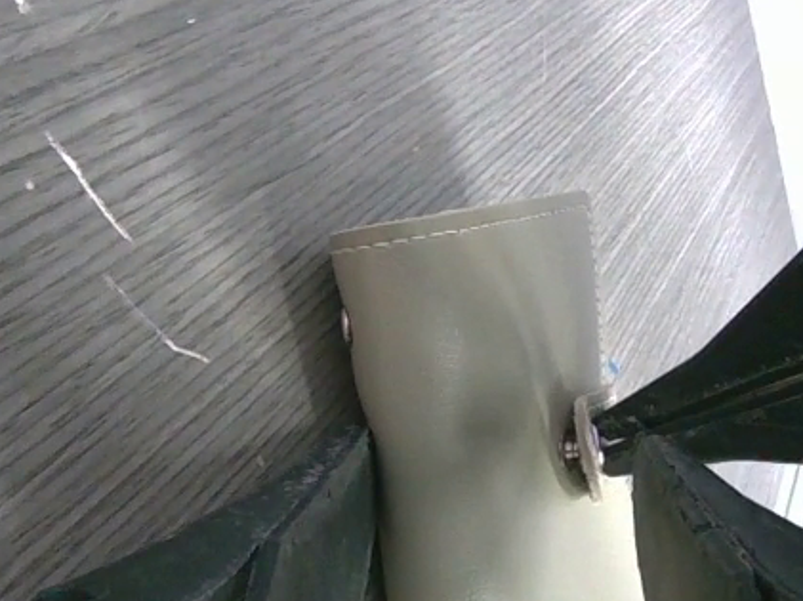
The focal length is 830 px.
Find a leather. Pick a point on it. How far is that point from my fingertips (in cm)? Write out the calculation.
Where the fingertips would meet: pixel (498, 448), depth: about 14.9 cm
Leather: pixel (470, 281), depth: about 14.1 cm
Forward = object depth - fingertip depth = 14.1 - 14.9 = -0.8 cm
Right of the fingertips: about -0.5 cm
Down from the fingertips: about -2.9 cm
Distance = sqrt(forward^2 + right^2 + down^2) = sqrt((-0.8)^2 + (-0.5)^2 + (-2.9)^2) = 3.0 cm
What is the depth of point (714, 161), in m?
0.350
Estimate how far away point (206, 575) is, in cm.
8.3
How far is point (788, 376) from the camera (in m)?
0.134
